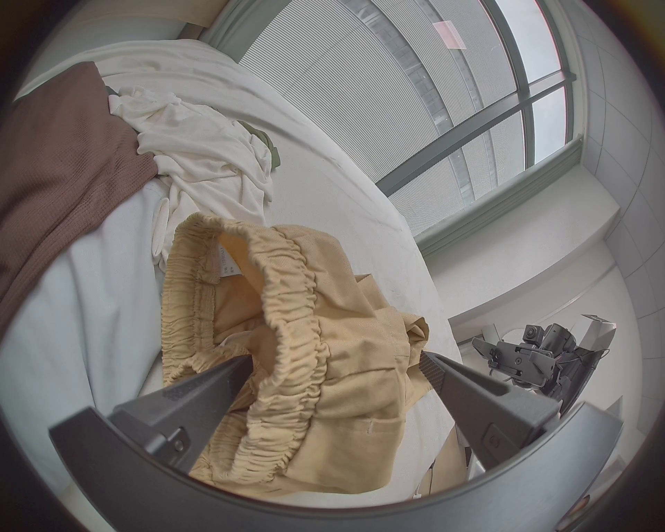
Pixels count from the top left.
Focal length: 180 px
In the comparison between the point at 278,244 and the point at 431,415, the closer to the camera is the point at 278,244.
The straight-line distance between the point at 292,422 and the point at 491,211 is two hundred twenty-six centimetres.
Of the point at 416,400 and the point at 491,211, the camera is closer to the point at 416,400.
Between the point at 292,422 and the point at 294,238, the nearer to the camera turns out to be the point at 292,422.
